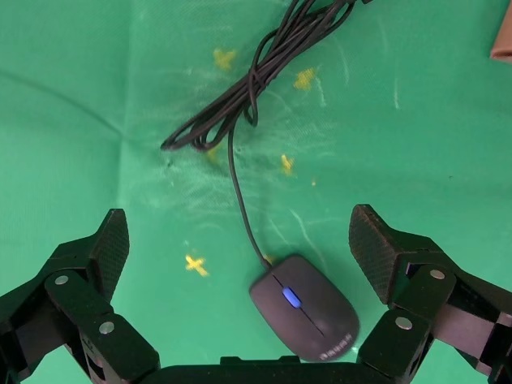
Depth to the mouse seen at (307, 312), please.
Answer:
28.2 centimeters
Would you say the mouse seen at (307, 312) is wider than 3 centimeters?
Answer:
Yes
